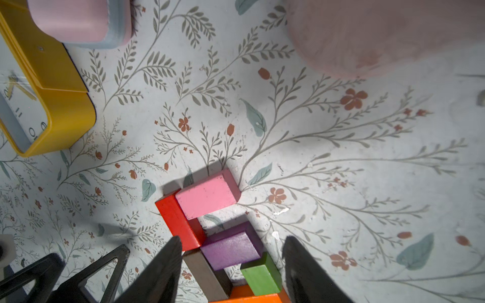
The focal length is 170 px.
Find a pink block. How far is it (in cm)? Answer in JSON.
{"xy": [213, 194], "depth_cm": 15.8}
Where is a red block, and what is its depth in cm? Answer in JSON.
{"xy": [186, 228], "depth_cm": 18.1}
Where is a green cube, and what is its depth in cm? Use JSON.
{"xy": [260, 272], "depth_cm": 16.4}
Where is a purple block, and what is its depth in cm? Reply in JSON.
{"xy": [235, 246], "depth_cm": 16.7}
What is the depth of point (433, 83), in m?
0.105
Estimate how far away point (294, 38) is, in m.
0.122
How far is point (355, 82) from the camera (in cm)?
11.7
